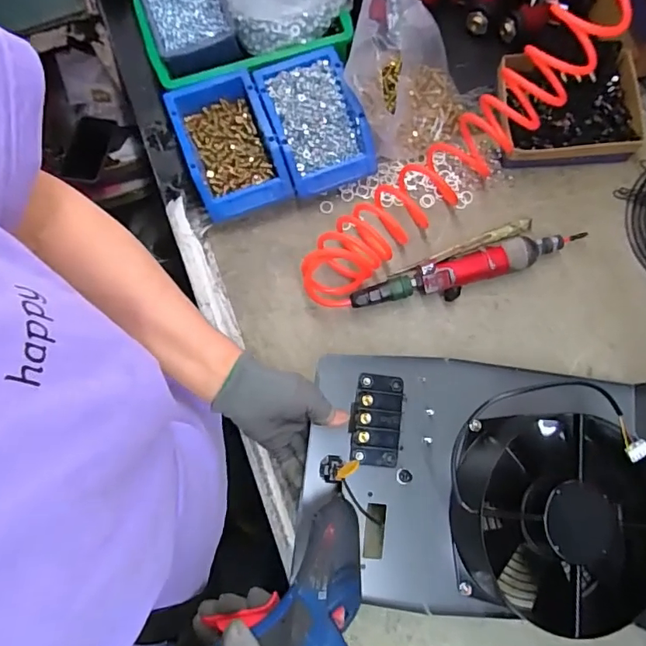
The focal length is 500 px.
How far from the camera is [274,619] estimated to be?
1.210ft

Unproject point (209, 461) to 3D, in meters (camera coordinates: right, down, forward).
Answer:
(-0.107, 0.134, 0.481)

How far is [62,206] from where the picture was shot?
0.381 metres

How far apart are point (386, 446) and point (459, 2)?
615 millimetres

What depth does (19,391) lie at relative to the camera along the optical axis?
23.1 cm

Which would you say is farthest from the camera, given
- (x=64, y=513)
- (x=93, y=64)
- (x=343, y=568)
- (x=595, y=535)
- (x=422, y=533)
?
(x=93, y=64)

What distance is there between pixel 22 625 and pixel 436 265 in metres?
0.492

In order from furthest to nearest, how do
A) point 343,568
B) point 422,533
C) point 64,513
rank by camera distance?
point 422,533
point 343,568
point 64,513

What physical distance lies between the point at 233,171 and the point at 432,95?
277mm

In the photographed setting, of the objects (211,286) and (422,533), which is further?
(211,286)

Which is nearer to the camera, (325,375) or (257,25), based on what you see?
(325,375)

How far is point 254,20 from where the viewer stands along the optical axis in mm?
621

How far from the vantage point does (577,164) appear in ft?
2.107

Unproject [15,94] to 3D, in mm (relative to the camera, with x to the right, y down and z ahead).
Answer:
(-175, -131, 307)

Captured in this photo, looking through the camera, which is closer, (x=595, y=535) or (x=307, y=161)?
(x=595, y=535)

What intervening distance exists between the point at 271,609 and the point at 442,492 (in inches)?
8.63

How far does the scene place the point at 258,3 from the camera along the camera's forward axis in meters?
0.620

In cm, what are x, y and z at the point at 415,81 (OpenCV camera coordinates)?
(12.6, -32.4, 67.6)

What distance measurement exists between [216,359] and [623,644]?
52.5 centimetres

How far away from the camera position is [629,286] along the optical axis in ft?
1.951

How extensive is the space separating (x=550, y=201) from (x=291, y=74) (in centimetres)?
36.2

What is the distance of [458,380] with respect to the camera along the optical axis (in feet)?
1.747

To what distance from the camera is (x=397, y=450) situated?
1.669 feet
